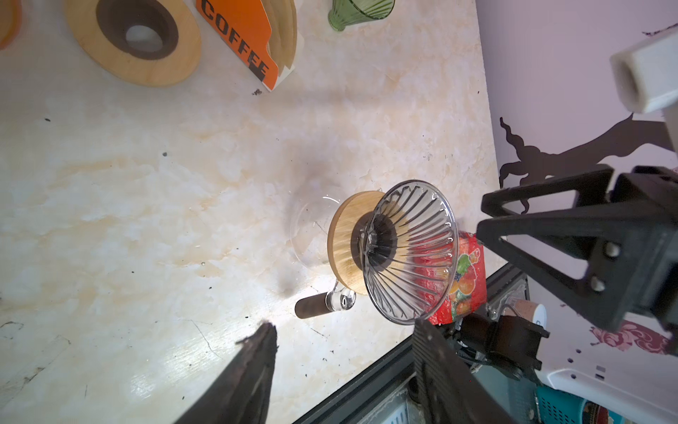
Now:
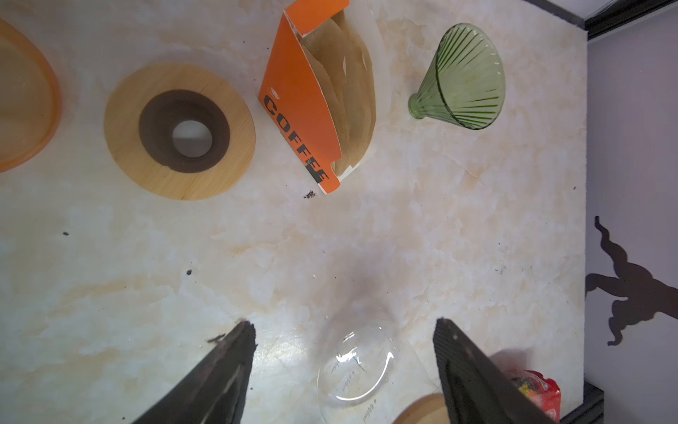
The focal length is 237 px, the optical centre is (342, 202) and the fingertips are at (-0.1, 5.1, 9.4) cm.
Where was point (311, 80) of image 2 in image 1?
out of view
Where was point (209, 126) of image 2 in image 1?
[157, 30]
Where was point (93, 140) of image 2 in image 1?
[55, 39]
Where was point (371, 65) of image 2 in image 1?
out of view
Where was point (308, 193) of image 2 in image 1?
[255, 91]
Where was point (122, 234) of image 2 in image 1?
[98, 119]
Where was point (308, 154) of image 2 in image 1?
[247, 50]
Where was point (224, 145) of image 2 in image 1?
[173, 40]
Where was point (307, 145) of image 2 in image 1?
[246, 39]
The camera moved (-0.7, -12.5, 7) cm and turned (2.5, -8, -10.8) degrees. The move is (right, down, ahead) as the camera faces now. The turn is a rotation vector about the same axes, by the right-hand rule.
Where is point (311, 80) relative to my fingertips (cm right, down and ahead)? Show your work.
In image 1: out of view, so can't triangulate
Depth: about 14.2 cm
Right of the camera: about -1.9 cm
Down from the camera: about -6.8 cm
Offset = (right, down, depth) - fingertips = (-1.9, -6.8, 14.2) - (-0.1, 5.1, 9.4) = (-1.8, -11.9, 4.8) cm
Is that point where the fingertips would close? no
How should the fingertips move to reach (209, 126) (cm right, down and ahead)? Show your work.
In image 1: (157, 30)
Lens distortion: small, but non-square pixels can throw off triangulation
Depth: about 20.6 cm
Right of the camera: about -11.6 cm
Down from the camera: about -6.1 cm
Offset = (right, down, depth) - fingertips = (-11.6, -6.1, 20.6) - (-0.1, 5.1, 9.4) = (-11.5, -11.2, 11.2) cm
Is that point where the fingertips would close? no
